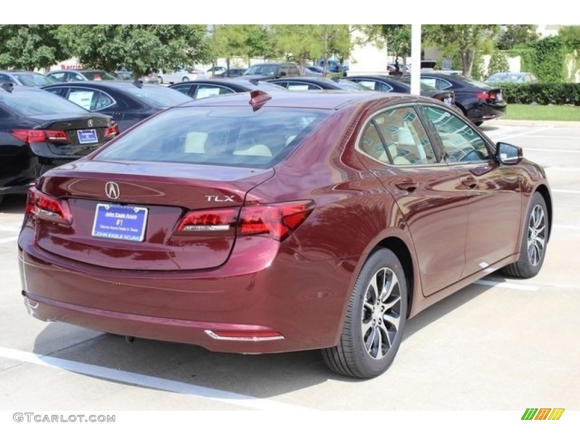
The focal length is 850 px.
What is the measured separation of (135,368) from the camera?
4.81m

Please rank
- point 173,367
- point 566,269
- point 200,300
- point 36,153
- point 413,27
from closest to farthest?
point 200,300 → point 173,367 → point 566,269 → point 36,153 → point 413,27

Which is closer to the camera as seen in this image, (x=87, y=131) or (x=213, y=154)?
(x=213, y=154)

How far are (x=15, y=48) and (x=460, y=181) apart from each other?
34.5m

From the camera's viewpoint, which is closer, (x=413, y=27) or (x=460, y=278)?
(x=460, y=278)

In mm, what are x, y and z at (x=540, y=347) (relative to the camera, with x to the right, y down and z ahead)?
(1521, 791, 5160)

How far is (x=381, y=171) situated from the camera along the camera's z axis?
4805 mm

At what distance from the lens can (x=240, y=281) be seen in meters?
3.96

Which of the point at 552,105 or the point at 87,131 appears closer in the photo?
the point at 87,131

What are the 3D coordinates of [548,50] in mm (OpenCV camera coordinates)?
(12552, -8098, 41188)

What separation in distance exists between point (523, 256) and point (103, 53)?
92.0 ft

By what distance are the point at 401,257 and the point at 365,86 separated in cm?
1523

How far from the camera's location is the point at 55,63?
37656 millimetres

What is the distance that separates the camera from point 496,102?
2131 cm

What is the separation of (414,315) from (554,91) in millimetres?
26417

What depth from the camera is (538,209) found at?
6758 mm

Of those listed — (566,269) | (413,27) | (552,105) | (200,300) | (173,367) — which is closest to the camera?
(200,300)

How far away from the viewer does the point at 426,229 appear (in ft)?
16.4

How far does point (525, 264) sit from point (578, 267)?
91 centimetres

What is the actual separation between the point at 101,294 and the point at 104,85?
32.0 feet

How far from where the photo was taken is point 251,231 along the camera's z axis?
13.1 ft

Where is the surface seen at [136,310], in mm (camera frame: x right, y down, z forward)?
(-752, 455, 4164)

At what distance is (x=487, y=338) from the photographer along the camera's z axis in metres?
5.34
